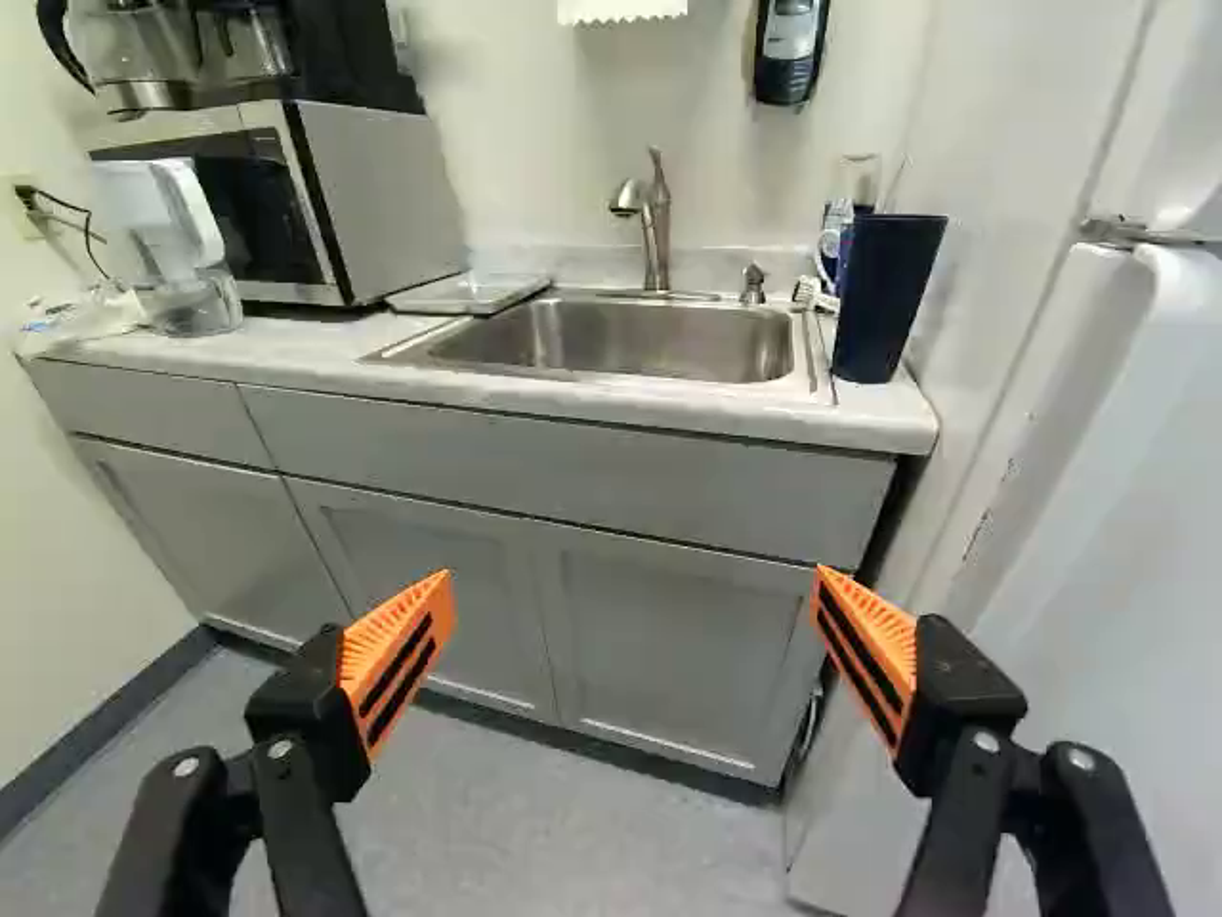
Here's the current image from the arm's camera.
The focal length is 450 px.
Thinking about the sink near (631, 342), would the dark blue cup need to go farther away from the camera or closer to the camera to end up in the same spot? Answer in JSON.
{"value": "farther"}

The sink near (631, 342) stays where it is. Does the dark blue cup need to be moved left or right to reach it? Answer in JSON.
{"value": "left"}

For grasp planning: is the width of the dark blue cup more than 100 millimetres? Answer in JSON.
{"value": false}

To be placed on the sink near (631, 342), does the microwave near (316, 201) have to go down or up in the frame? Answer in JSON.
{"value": "down"}

